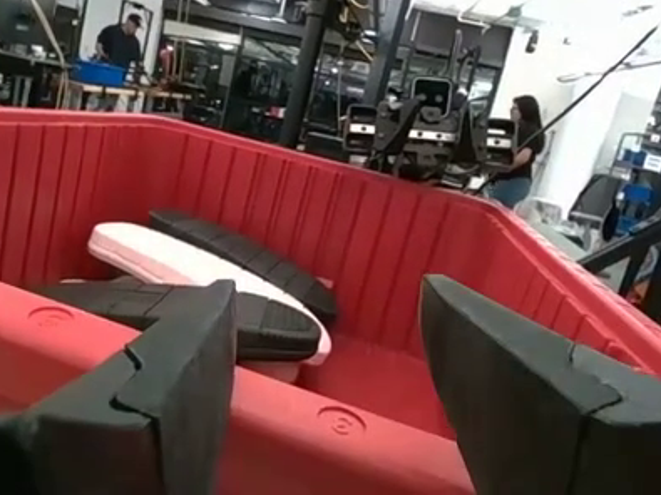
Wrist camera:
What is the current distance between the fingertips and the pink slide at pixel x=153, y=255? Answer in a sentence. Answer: The gap between the jaw tips and the pink slide at pixel x=153, y=255 is about 39.3 centimeters.
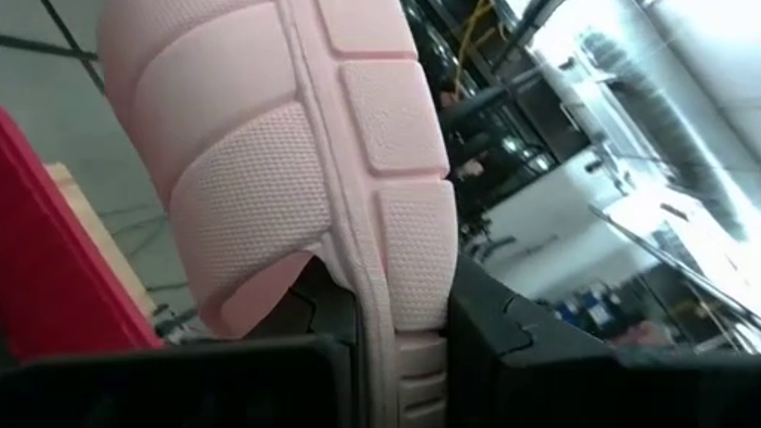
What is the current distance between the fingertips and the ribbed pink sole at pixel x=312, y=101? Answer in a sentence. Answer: The gap between the jaw tips and the ribbed pink sole at pixel x=312, y=101 is about 4.1 centimeters.
